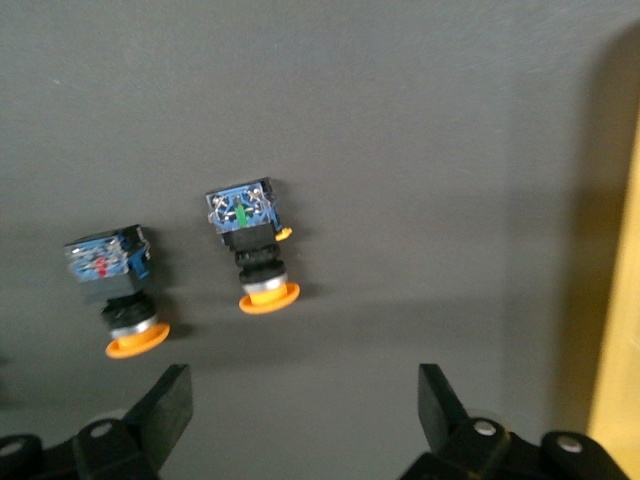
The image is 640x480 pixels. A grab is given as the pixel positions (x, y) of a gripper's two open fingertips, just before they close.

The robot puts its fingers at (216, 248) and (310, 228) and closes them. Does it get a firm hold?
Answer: Yes

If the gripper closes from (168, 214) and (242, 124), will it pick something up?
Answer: No

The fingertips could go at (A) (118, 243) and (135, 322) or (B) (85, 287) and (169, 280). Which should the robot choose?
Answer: B

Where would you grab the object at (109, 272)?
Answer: [[71, 288], [182, 272]]

